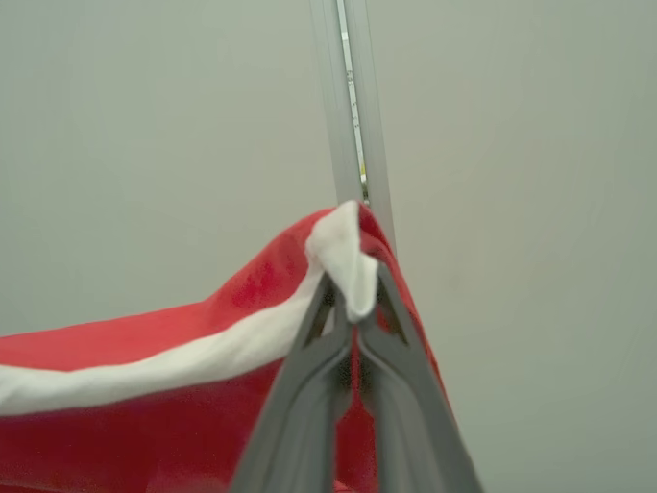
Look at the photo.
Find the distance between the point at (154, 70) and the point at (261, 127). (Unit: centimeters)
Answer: 19.7
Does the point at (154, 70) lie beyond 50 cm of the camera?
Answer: Yes.
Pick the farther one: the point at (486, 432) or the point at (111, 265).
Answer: point at (111, 265)
